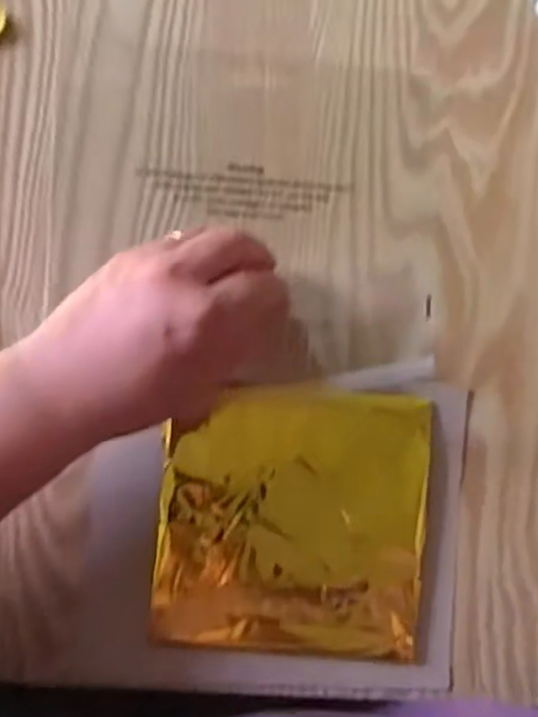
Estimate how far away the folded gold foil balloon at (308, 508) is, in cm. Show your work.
Endpoints: (157, 524), (425, 524)
Real span: about 14.1 cm
Span in pixels = 425 - 157 = 268 px
Focal length: about 750 px
Depth = focal length * real span / span in pixels = 750 * 14.1 / 268 = 39.5 cm
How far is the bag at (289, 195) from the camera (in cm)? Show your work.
Endpoints: (67, 259), (436, 259)
Real span: about 19.6 cm
Span in pixels = 436 - 67 = 369 px
Depth = focal length * real span / span in pixels = 750 * 19.6 / 369 = 39.8 cm
